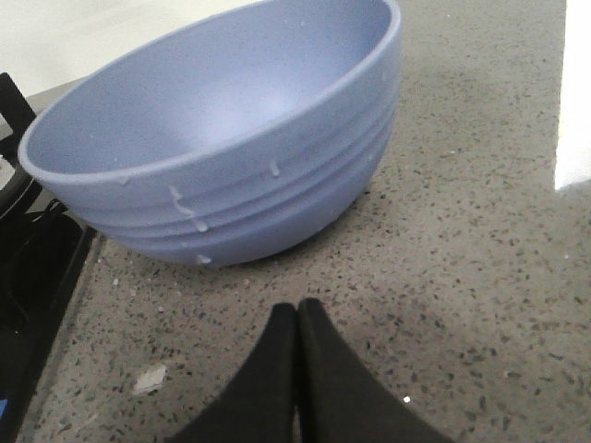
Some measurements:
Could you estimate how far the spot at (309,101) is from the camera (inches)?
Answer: 4.8 inches
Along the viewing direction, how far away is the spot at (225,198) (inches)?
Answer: 5.0 inches
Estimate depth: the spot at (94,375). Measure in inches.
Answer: 6.7 inches
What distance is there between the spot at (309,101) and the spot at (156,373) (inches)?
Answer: 4.3 inches
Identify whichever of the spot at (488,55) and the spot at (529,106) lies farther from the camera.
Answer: the spot at (488,55)
